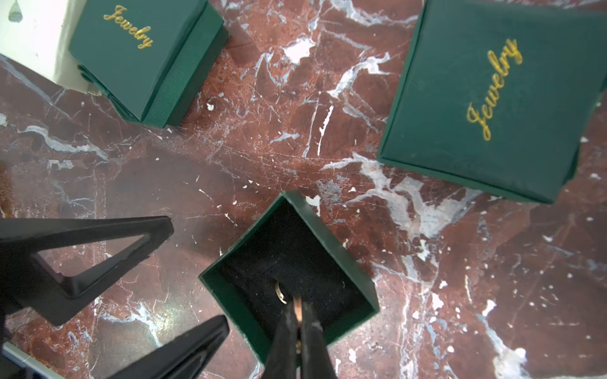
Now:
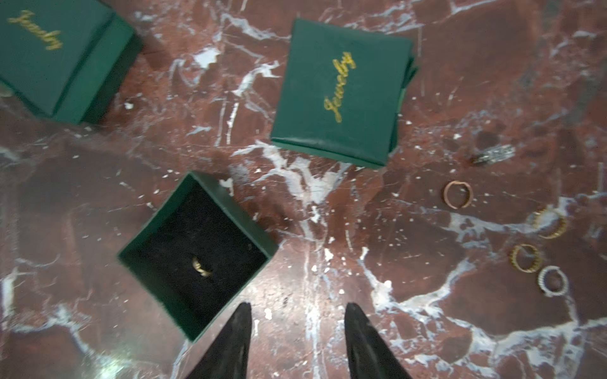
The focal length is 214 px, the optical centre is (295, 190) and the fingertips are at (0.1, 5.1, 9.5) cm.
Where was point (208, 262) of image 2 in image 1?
[291, 292]
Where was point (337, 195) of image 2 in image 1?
[458, 229]
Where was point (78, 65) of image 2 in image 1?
[169, 64]
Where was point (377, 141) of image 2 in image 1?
[545, 169]
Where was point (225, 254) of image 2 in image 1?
[312, 287]
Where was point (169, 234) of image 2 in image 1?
[251, 255]
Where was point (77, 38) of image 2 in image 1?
[169, 34]
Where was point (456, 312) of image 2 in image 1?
out of view
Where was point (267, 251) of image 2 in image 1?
[367, 294]
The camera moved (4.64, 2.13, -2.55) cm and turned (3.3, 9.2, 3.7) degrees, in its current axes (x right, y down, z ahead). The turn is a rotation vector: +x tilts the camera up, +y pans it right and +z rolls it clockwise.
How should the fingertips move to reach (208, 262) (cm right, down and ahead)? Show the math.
Match in image 1: (291, 292)
Lens distortion: small
Corrected for the turn = (291, 292) rotated by (-3.3, -9.2, -3.7) degrees = (263, 310)
Parallax in x = 263 − 208 = 55 px
Pixels from centre = 263 − 295 = -32 px
Depth = (focal length × move right − pixels from centre × move ahead) / parallax = (214 × 4.64 − (-32) × (-2.55)) / 55 = (992.96 − 81.6) / 55 = 911.36 / 55 = 16.6 cm
Right of the camera ≈ -6.7 cm
Down from the camera ≈ 5.2 cm
From the fingertips = (right, down, depth) − fingertips = (-6.7, 5.2, 16.6) − (0.1, 5.1, 9.5) = (-6.8, 0.1, 7.1) cm
Would closing now pinch that exact spot? no
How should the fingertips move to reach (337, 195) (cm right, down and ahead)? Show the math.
Match in image 1: (458, 229)
Lens distortion: small
Corrected for the turn = (458, 229) rotated by (-3.3, -9.2, -3.7) degrees = (413, 229)
Parallax in x = 413 − 337 = 76 px
Pixels from centre = 413 − 295 = 118 px
Depth = (focal length × move right − pixels from centre × move ahead) / parallax = (214 × 4.64 − 118 × (-2.55)) / 76 = (992.96 − (-300.9)) / 76 = 1293.86 / 76 = 17.0 cm
Right of the camera = (x − centre x) × depth / focal length = (337 − 295) × 17.0 / 214 = 3.3 cm
Down from the camera = (y − centre y) × depth / focal length = (195 − 190) × 17.0 / 214 = 0.4 cm
From the fingertips = (right, down, depth) − fingertips = (3.3, 0.4, 17.0) − (0.1, 5.1, 9.5) = (3.2, -4.7, 7.5) cm
Would closing now pinch that exact spot? no
